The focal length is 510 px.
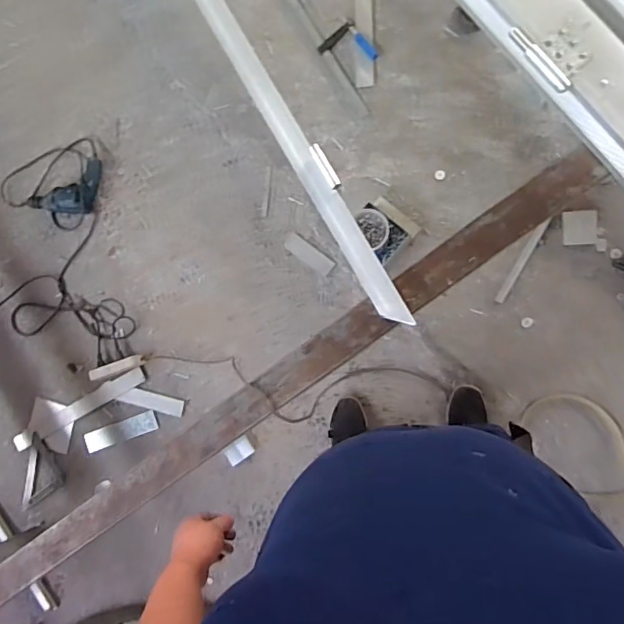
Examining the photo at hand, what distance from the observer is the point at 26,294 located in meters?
1.66

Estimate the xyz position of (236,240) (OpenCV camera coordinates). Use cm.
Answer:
(-23.1, -21.5, 156.1)

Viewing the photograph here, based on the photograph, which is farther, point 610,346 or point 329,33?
point 329,33

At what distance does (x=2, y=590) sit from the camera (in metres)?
1.09

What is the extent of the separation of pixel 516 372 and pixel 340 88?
97.0 cm

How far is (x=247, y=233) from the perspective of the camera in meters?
1.56

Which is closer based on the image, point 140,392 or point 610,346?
point 610,346

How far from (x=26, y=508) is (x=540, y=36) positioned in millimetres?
1787

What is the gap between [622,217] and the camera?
4.546 feet

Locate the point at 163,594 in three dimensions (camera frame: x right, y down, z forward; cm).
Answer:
(-17.7, 33.6, 58.6)

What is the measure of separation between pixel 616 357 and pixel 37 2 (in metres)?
2.14

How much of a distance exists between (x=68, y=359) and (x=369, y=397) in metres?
0.94

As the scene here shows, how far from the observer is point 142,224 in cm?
161.8

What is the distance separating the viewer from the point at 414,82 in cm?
150.8

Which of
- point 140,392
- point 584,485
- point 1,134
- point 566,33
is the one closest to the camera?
point 566,33

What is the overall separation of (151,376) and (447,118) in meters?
1.15

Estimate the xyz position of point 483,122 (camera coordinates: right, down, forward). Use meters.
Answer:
(0.478, -0.528, 1.474)

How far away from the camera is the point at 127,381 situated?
5.092 feet

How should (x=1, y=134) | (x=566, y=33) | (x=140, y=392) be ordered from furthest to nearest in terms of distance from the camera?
(x=1, y=134) → (x=140, y=392) → (x=566, y=33)

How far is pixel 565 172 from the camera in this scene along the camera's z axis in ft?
3.22

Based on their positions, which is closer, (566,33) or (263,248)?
(566,33)

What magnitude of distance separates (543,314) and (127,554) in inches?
55.88

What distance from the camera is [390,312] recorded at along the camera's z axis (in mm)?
987
